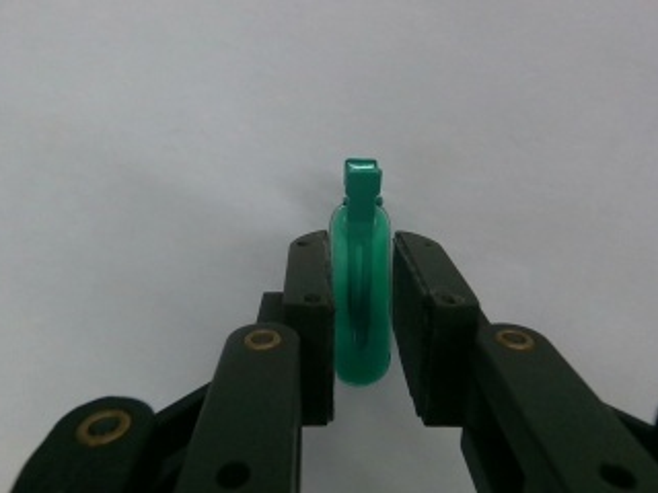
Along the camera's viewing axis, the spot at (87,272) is 5.3 inches out.
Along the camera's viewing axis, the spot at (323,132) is 5.1 inches out.
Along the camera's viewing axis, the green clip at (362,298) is 3.8 inches out.
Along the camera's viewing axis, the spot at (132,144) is 5.2 inches out.
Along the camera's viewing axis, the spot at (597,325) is 5.0 inches out.
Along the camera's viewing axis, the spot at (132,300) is 5.2 inches out.
